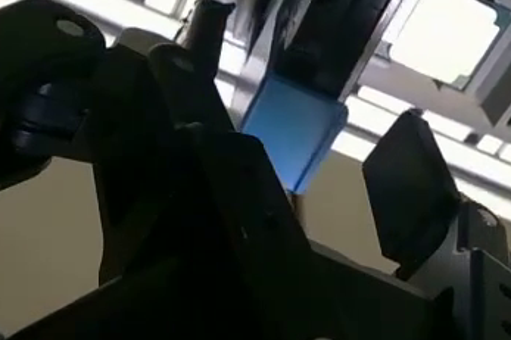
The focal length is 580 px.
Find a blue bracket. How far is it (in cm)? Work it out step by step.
Location: (298, 122)
Opposite edges: (247, 111), (328, 153)
Size in pixels = sqrt((328 - 247)**2 + (153 - 111)**2) = 91 px
Physical size ~ 2.2 cm
Distance = focal length * physical size / size in pixels = 580 * 2.2 / 91 = 14.0 cm
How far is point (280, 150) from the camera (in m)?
0.14
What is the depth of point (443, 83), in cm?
29.0
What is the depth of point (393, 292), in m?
0.09
